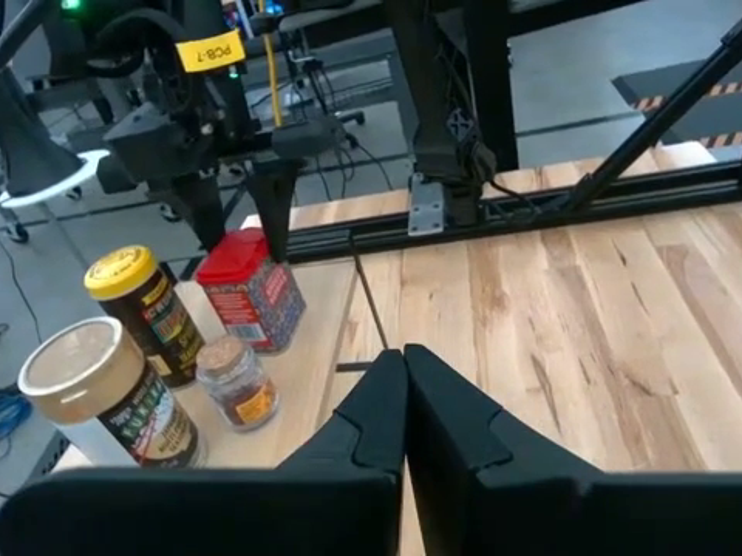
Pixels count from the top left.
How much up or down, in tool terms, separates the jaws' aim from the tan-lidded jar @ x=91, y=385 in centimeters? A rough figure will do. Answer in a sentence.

In the end effector frame, the vertical misalignment between the approach axis and the tan-lidded jar @ x=91, y=385 is 8 centimetres down.

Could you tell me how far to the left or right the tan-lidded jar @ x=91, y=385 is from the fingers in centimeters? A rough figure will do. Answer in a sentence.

The lateral move that lines the hand up with the tan-lidded jar @ x=91, y=385 is 15 centimetres to the left.

